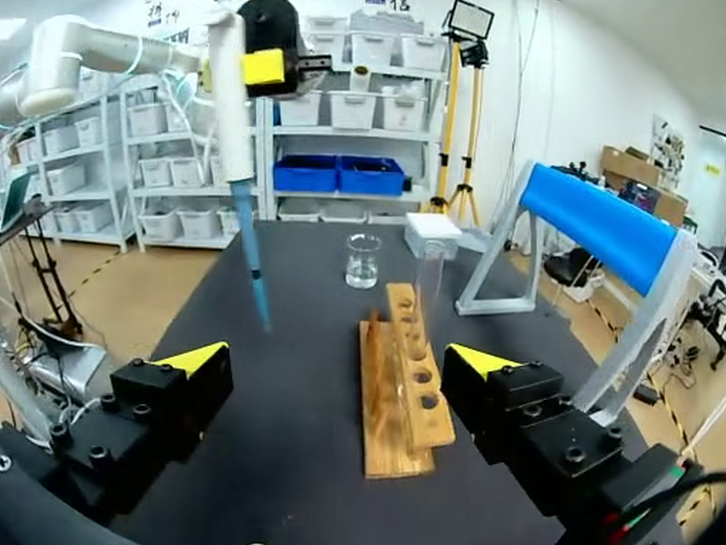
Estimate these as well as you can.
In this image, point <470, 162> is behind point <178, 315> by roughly 4.9 feet.
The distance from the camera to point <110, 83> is 4.5 feet.
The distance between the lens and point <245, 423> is 1.0 feet.
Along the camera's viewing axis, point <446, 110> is 5.2 feet out.
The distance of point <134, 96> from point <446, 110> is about 8.5 feet.
